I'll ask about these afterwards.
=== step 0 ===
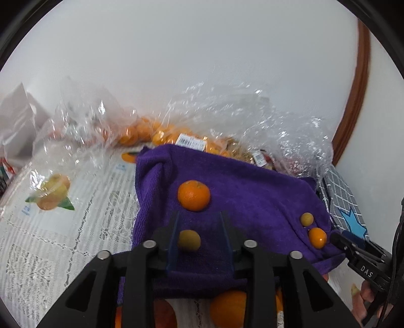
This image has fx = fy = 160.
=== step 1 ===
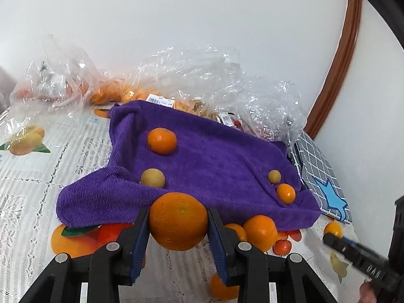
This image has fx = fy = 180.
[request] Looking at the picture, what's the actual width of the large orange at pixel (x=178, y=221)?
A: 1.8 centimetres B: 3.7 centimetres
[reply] B
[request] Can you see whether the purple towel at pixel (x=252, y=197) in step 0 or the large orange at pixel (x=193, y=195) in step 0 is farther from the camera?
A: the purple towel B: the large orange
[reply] A
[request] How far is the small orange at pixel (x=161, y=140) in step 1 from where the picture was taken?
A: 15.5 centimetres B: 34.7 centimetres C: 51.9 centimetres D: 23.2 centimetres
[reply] D
